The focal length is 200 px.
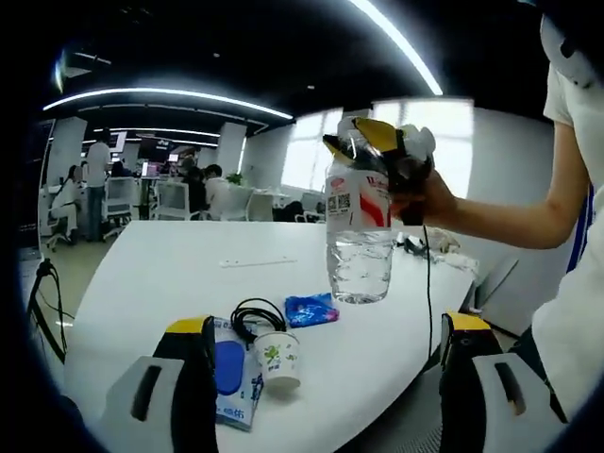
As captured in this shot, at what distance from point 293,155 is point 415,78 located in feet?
10.467

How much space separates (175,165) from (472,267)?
6876 mm

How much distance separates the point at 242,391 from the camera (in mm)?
202

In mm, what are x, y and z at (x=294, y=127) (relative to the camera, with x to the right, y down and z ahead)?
(-675, -2616, 4441)

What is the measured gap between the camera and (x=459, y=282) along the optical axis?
2.683 ft

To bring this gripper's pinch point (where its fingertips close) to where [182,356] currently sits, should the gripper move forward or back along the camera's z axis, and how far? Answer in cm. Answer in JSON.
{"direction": "back", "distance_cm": 6.9}

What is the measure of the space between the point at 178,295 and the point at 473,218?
24.20 inches

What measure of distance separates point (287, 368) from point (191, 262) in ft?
1.612

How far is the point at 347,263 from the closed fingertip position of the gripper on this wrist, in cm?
4.8

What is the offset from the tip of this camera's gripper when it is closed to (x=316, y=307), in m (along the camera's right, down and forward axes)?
(-0.010, 0.124, 0.328)

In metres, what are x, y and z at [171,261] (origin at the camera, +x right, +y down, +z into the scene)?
(-0.482, 0.091, 0.500)

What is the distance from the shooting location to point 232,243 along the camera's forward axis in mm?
781

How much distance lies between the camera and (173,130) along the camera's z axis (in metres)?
4.106

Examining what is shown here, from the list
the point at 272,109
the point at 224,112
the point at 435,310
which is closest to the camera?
the point at 435,310

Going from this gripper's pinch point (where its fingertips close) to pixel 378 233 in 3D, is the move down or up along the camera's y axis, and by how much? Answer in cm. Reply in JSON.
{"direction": "up", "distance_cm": 5.0}

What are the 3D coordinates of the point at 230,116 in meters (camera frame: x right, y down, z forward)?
(-2.511, -3.208, 4.386)

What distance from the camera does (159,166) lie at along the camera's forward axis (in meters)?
2.367

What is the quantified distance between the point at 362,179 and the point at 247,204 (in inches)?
98.37

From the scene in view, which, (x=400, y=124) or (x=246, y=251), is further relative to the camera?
(x=400, y=124)

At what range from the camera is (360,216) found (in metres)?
0.151

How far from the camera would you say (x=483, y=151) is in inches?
67.16

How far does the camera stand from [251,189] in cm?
233.2

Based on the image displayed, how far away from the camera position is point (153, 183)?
2154 millimetres

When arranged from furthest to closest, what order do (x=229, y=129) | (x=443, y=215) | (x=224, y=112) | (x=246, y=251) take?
(x=229, y=129) → (x=224, y=112) → (x=246, y=251) → (x=443, y=215)

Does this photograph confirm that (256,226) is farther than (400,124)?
No

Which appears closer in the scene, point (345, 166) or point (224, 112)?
point (345, 166)

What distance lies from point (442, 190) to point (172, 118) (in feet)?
21.768
